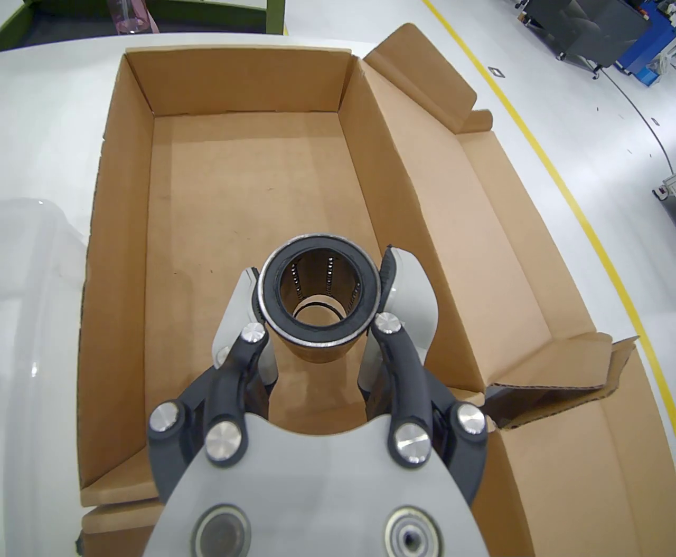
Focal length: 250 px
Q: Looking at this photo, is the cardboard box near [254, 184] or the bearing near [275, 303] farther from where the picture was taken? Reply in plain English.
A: For the cardboard box near [254, 184] versus the bearing near [275, 303], the deeper object is the cardboard box.
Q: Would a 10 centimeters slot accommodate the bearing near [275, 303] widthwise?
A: Yes
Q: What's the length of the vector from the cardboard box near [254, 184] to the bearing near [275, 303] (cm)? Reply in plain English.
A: The direct distance between the cardboard box near [254, 184] and the bearing near [275, 303] works out to 18.0 centimeters.
